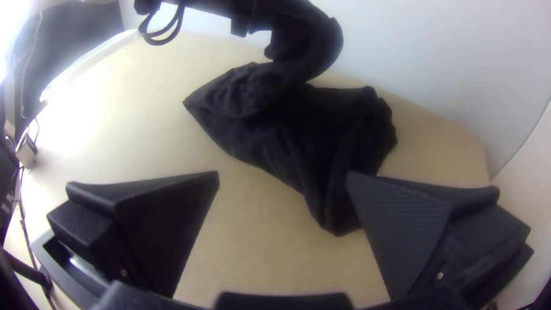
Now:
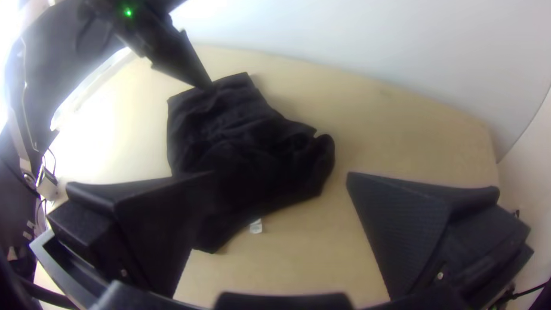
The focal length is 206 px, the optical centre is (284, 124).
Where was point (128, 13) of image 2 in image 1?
out of view
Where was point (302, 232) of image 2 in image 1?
[279, 227]
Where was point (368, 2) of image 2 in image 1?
[369, 7]
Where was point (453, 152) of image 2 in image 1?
[446, 161]
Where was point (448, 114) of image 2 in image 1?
[441, 125]
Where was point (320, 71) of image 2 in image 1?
hidden
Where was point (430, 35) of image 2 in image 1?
[428, 46]
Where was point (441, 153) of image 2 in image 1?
[433, 161]
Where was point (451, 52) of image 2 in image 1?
[448, 64]
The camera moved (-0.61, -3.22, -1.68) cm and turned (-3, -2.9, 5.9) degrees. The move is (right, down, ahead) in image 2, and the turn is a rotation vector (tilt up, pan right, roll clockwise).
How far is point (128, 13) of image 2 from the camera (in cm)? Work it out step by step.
Same point in image 1: out of view, so can't triangulate
Estimated depth: about 14.7 cm
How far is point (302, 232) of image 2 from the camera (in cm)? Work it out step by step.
Same point in image 1: (279, 227)
Lens distortion: too large to triangulate
Estimated depth: about 24.0 cm
